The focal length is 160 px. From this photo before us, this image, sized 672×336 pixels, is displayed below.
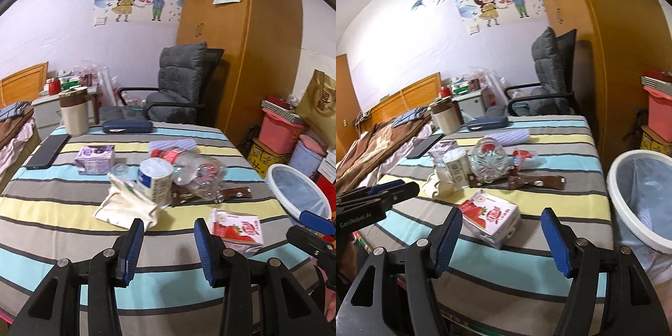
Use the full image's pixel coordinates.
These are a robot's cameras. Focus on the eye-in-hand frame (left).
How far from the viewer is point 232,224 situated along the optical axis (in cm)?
18.0

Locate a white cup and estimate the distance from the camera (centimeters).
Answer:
(155, 181), 19.9 centimeters

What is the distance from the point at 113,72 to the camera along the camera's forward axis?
1033 millimetres

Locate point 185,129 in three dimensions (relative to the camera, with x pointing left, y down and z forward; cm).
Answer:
(-5.6, -12.6, 50.3)

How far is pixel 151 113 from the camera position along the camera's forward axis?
723 mm

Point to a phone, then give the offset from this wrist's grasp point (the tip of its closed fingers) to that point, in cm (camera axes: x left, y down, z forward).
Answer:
(48, 151), offset (29.7, -9.3, 18.4)

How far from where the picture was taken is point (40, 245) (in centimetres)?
14.2

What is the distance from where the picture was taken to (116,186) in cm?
21.4

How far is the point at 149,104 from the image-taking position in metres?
0.514

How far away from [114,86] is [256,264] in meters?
1.221

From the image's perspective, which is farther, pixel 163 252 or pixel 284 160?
pixel 284 160

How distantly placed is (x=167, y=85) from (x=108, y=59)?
0.650m

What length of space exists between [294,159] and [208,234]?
0.892m

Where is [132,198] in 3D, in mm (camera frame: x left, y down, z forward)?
(47, 40, 202)

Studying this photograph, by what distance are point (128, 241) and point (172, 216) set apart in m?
0.141

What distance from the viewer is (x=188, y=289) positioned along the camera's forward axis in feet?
0.441

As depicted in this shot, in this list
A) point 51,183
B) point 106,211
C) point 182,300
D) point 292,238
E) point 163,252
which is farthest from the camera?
point 51,183

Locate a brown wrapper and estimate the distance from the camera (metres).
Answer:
[224,194], 0.257 metres

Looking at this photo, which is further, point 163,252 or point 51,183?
point 51,183

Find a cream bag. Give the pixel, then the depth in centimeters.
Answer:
(125, 207), 20.1 centimeters

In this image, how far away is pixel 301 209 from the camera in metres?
0.359

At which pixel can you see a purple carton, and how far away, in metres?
(94, 157), 0.260 metres

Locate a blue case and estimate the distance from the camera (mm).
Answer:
[126,126], 423 mm
